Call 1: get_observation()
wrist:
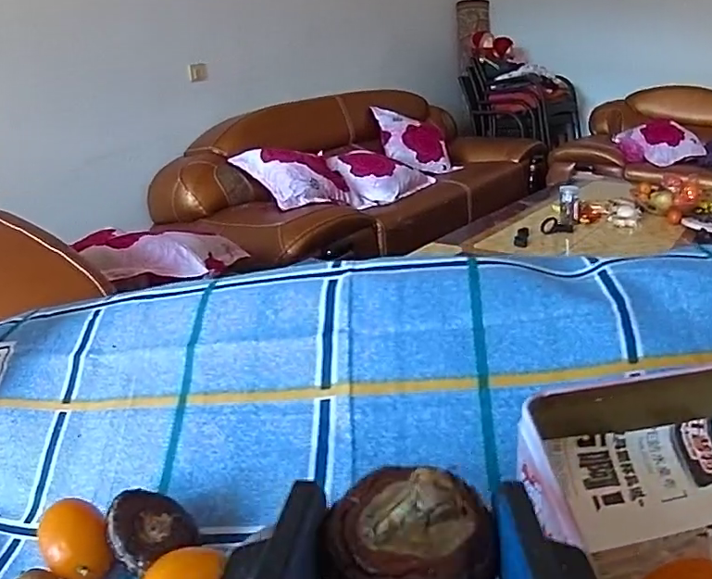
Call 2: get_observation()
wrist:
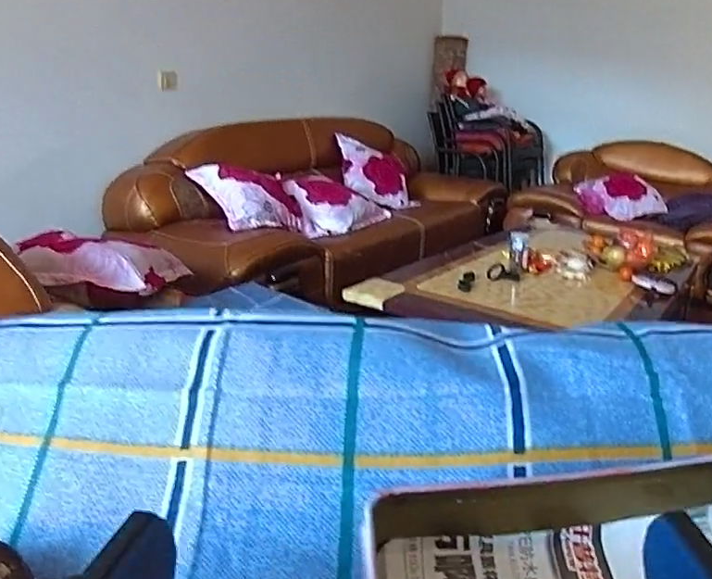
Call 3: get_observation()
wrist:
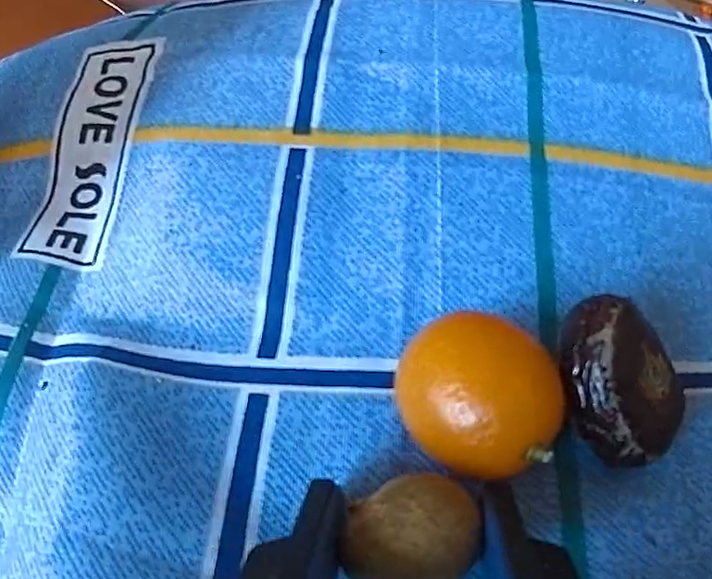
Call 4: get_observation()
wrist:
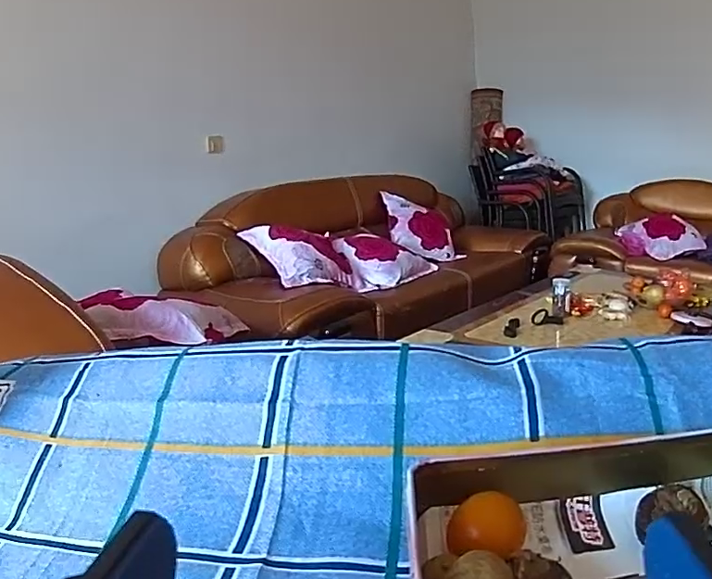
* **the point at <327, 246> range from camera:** 96.7 inches
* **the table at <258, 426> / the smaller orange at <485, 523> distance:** 6.2 inches
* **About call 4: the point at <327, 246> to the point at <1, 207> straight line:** 55.4 inches
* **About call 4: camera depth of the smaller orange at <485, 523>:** 8.9 inches
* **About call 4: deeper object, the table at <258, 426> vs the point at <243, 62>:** the point at <243, 62>
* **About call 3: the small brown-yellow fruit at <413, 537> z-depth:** 3.8 inches
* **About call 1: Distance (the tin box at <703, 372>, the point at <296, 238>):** 68.8 inches
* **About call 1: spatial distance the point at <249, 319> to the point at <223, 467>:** 3.5 inches
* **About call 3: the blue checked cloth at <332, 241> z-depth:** 6.7 inches
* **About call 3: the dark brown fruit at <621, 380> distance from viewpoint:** 4.5 inches
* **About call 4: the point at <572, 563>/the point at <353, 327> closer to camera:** the point at <572, 563>
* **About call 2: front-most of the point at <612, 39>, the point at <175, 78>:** the point at <175, 78>
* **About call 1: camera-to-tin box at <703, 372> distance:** 8.4 inches
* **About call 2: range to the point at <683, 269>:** 72.9 inches
